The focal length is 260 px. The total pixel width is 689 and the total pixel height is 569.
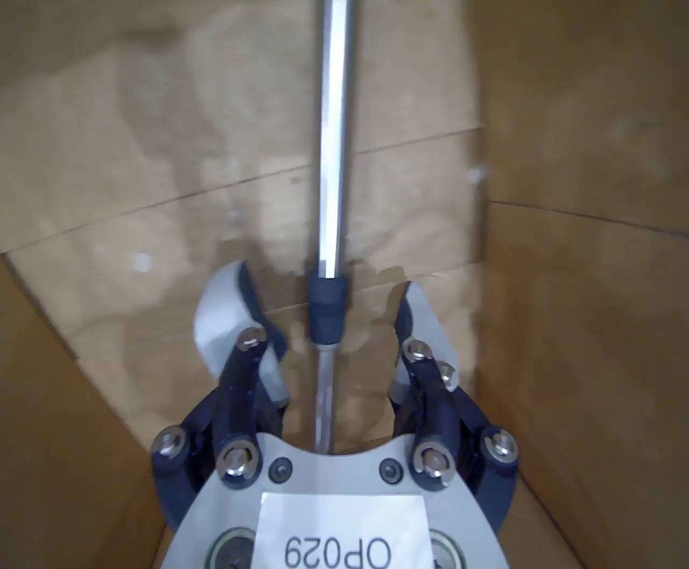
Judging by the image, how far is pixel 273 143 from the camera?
42.2 cm

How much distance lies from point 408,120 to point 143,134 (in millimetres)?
437

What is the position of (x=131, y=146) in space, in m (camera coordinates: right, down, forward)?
(-0.337, -0.240, 0.405)

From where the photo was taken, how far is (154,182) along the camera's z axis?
430mm

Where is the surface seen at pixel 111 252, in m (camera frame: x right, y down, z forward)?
(-0.425, -0.073, 0.469)

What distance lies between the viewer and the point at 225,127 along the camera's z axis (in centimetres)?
40.7

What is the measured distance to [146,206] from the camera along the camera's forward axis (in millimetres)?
445

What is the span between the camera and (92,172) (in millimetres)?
413

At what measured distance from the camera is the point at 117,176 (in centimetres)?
42.1

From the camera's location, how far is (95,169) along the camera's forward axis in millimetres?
411

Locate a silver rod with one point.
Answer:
(333,136)

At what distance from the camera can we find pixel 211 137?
16.18 inches
